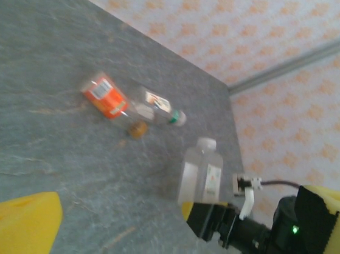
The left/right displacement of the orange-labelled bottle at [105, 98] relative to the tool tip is 13.5cm to the left.
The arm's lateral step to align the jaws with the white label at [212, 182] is 6.9cm to the right.
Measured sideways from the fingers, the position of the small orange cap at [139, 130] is 8.0cm to the left.
